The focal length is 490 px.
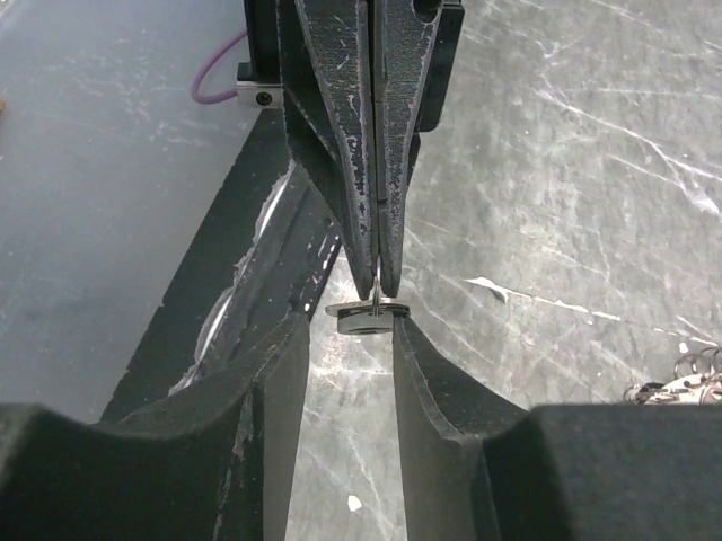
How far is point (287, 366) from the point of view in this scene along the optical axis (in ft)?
0.357

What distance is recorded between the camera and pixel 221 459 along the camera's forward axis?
0.208 feet

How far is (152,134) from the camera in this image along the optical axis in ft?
1.527

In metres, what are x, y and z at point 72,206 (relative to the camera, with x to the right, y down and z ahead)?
(-0.260, -0.057, 0.441)

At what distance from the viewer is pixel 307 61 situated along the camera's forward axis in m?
0.156

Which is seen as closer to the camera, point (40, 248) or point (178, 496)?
point (178, 496)

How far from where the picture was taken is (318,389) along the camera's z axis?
0.347 m

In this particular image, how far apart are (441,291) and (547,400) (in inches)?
4.13

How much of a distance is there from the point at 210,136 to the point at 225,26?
0.151 metres

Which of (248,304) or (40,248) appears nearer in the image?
(248,304)

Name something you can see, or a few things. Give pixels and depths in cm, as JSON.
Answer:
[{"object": "black key", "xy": [367, 318], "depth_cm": 14.5}]

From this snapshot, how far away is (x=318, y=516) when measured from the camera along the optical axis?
313mm

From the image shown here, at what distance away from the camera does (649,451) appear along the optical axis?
31 mm

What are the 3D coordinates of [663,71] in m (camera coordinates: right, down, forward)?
(0.271, -0.178, 0.430)

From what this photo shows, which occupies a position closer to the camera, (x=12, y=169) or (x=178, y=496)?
(x=178, y=496)

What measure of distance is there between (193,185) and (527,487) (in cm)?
43.9

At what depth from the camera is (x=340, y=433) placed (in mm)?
333

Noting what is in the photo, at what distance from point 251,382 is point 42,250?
1.380 feet
